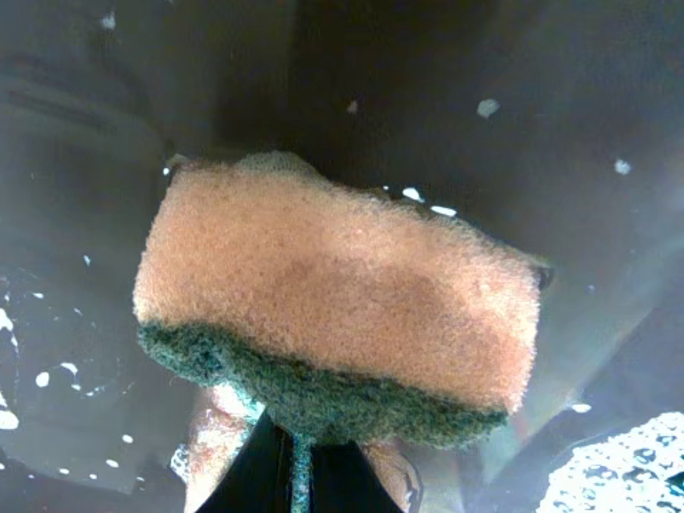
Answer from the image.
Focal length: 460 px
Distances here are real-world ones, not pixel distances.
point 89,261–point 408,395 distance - 0.058 meters
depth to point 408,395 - 0.069 meters
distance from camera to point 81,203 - 0.070 meters
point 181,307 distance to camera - 0.068 meters
